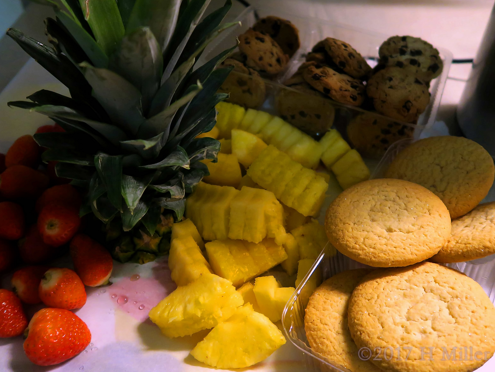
farthest of the clear plastic container at [307, 44] and the pale yellow cookie at [388, 222] - the clear plastic container
the pale yellow cookie at [388, 222] actual length - 76 mm
the pineapple at [243, 258] tip-to-tip length - 54 mm
